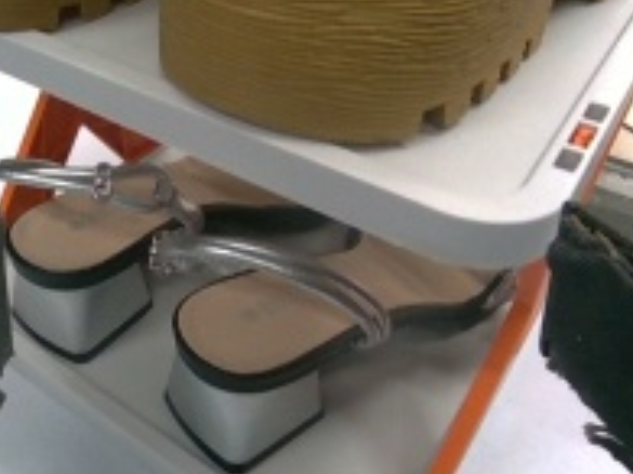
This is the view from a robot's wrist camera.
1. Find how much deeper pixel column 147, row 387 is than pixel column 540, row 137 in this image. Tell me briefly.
5.0 inches behind.
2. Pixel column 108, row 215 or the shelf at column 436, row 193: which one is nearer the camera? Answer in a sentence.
It looks like the shelf at column 436, row 193 is nearer.
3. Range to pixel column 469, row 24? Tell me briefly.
6.3 inches.
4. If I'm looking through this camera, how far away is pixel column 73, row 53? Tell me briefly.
Around 7.3 inches.
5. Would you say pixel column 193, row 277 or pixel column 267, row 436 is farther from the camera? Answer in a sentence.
It would be pixel column 193, row 277.
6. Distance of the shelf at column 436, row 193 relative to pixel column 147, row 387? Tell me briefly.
About 7.6 inches, straight-line.
